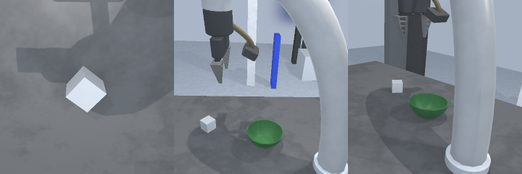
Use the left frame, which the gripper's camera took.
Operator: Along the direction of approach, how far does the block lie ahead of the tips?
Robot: 0.154 m
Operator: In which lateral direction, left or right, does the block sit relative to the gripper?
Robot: right
